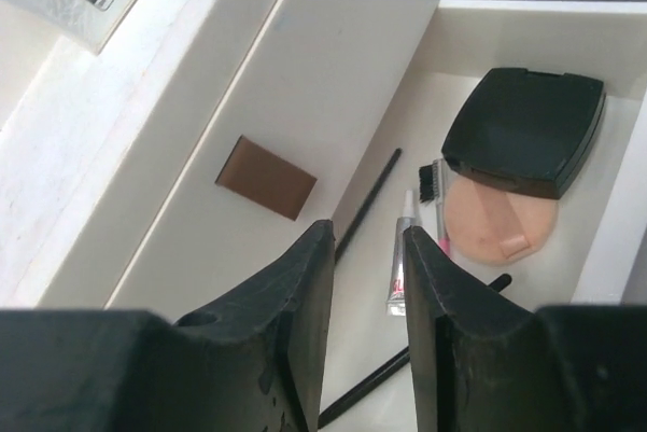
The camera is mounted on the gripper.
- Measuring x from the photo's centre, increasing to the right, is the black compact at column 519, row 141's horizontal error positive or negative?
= positive
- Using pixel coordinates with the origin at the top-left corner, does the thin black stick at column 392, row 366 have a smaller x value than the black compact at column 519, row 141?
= yes
